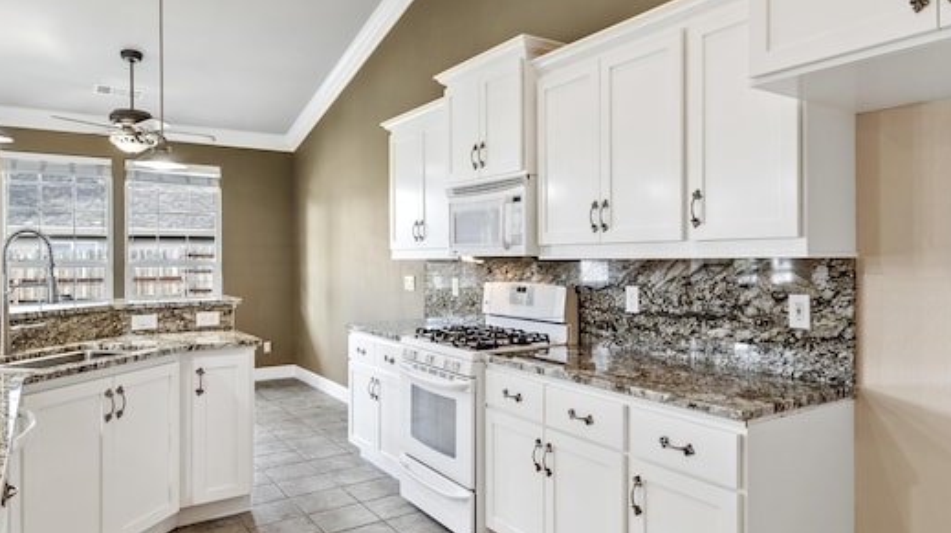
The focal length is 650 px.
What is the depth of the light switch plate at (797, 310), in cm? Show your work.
Endpoints: (798, 293), (799, 330)
Physical size: about 13.5 cm
Apparent size = sqrt((799 - 798)^2 + (330 - 293)^2) = 37 px
Depth = focal length * physical size / apparent size = 650 * 13.5 / 37 = 237.2 cm
